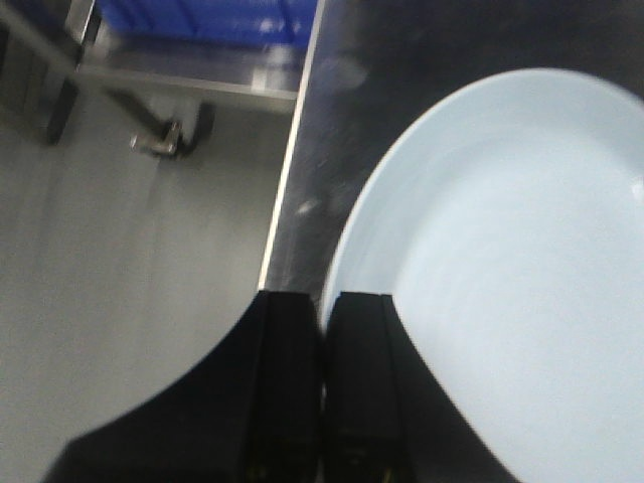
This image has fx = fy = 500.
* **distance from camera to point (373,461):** 7.3 centimetres
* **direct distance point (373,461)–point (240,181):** 106.0 centimetres
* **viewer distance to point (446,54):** 24.4 centimetres
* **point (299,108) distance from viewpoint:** 24.5 centimetres
